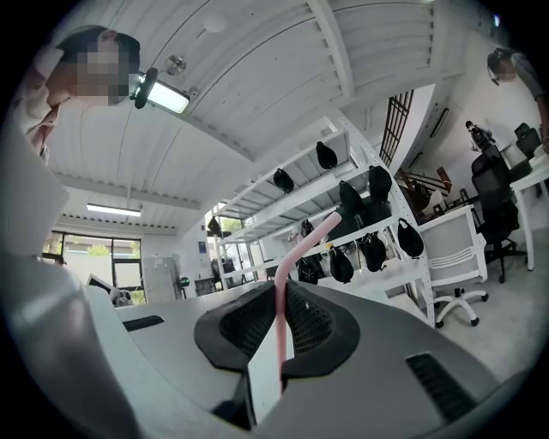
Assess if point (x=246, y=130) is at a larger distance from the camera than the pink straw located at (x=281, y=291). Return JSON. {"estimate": true}
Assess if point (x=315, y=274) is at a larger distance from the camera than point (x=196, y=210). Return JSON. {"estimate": false}
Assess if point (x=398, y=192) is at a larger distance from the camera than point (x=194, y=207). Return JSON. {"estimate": false}
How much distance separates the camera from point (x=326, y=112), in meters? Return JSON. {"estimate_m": 1.51}
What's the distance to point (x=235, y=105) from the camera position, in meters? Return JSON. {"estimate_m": 1.33}
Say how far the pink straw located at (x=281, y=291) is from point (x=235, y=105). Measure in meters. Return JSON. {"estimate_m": 2.04}
